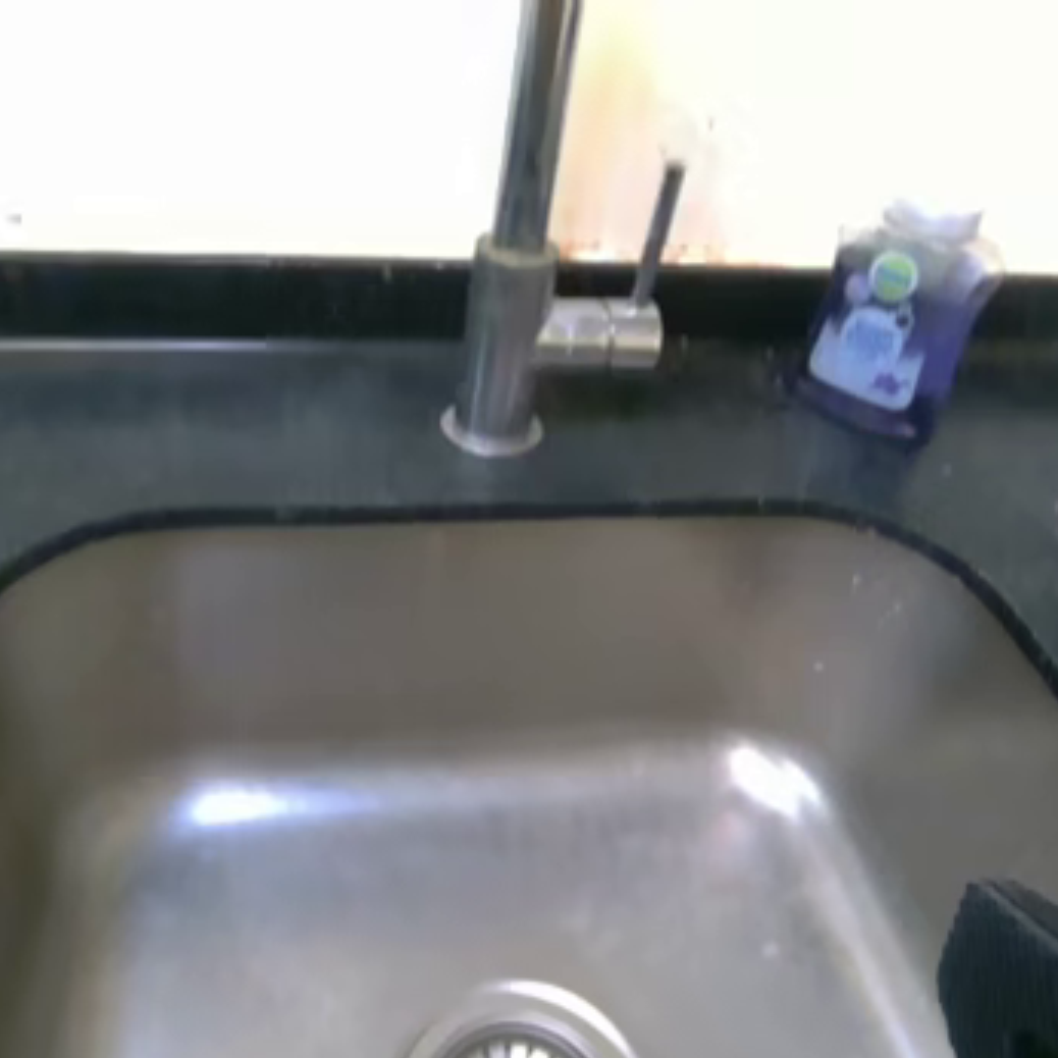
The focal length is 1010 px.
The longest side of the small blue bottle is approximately 11.2 cm.
